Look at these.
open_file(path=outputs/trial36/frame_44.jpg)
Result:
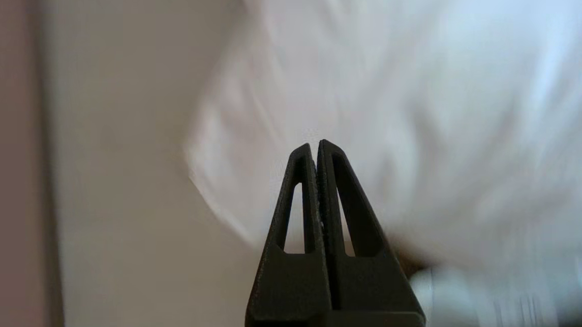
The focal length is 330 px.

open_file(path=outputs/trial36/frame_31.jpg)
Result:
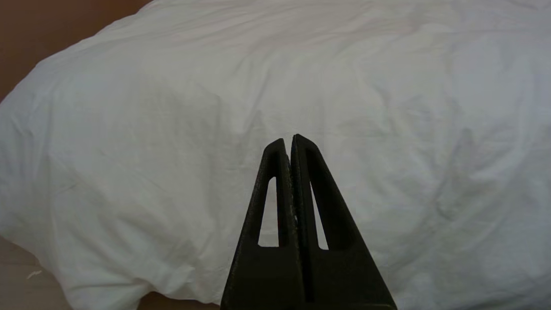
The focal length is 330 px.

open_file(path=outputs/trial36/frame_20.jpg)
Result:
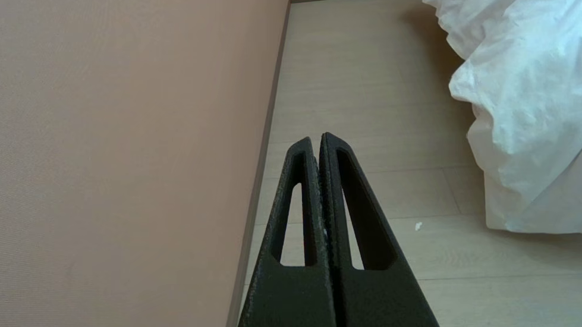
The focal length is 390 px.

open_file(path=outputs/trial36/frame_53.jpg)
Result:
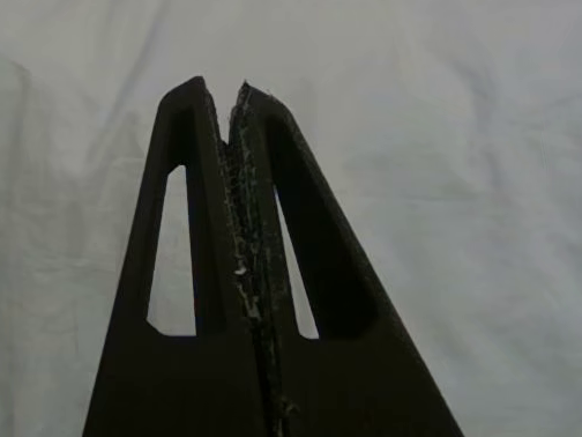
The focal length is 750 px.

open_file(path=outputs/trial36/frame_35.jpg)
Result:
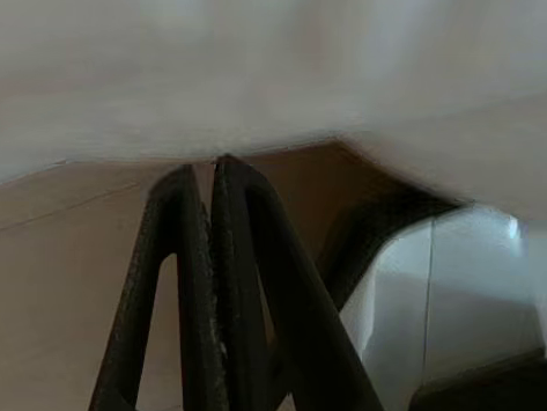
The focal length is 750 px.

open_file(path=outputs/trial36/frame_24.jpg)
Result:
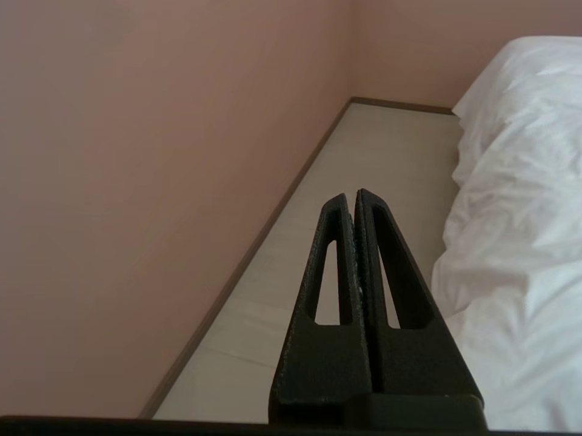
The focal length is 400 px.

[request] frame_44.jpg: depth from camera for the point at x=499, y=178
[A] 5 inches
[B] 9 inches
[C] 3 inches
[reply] B
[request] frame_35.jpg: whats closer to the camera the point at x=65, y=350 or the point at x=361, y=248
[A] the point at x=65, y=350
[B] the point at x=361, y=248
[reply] B
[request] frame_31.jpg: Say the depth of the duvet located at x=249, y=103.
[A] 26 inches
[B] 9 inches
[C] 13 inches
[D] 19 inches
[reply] D
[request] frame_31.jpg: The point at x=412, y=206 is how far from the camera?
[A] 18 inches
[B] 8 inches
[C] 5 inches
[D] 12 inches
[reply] A
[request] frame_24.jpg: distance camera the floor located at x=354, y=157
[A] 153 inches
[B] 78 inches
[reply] B
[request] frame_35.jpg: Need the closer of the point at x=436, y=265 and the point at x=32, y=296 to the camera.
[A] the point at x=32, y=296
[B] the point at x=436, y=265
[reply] B
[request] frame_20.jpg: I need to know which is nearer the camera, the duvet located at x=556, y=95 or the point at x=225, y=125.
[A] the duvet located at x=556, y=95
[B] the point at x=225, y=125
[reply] A
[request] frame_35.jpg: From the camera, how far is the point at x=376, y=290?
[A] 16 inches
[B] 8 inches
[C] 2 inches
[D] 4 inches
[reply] A
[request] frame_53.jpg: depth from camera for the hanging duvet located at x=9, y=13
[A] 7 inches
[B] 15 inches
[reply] B
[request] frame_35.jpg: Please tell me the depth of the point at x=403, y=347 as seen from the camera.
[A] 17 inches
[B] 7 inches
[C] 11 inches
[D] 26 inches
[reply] A
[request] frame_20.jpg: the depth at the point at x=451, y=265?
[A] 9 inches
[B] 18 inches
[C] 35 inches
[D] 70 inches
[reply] C
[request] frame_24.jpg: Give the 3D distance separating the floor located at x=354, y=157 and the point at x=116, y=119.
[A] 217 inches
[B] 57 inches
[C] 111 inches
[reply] B
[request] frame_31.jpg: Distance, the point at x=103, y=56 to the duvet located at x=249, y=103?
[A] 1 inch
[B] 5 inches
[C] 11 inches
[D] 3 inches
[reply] C
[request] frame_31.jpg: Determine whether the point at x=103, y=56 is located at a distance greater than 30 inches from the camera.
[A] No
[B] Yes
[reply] A
